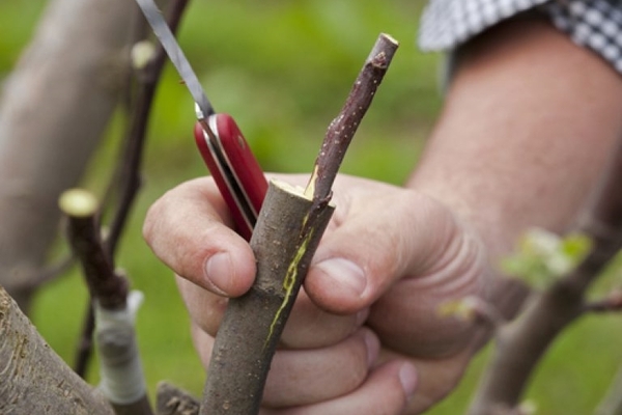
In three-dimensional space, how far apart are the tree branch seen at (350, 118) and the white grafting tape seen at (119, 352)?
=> 22 cm
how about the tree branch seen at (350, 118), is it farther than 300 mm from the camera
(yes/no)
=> yes
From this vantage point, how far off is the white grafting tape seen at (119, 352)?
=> 81 cm
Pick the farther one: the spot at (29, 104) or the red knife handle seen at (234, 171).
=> the spot at (29, 104)
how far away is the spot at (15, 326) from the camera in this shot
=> 65 cm
